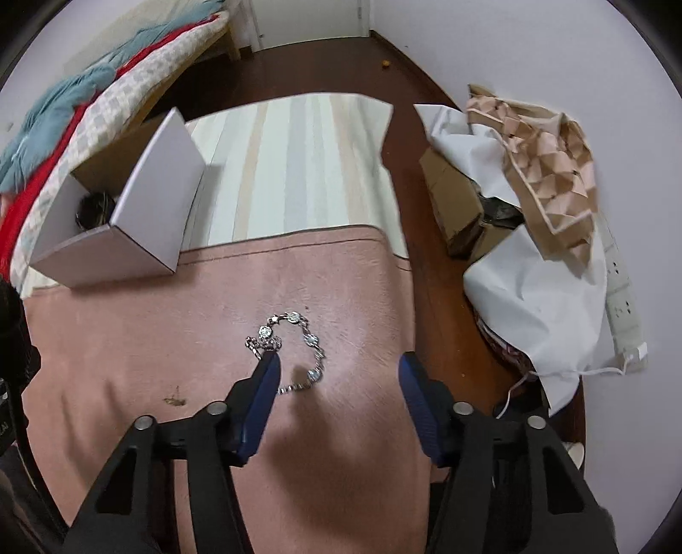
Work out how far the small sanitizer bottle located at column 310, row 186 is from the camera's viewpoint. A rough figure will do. I don't see the small sanitizer bottle anywhere in the frame.
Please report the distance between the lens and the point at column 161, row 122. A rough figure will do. I'd say 14 centimetres.
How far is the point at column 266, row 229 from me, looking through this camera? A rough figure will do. The camera is 17 centimetres from the point at column 266, row 229.
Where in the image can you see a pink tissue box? I can't find the pink tissue box in this picture.
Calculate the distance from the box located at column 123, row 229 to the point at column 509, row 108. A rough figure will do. The distance is about 77 centimetres.
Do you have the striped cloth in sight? yep
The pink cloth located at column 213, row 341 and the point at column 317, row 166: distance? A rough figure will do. Around 15 centimetres, point to point.
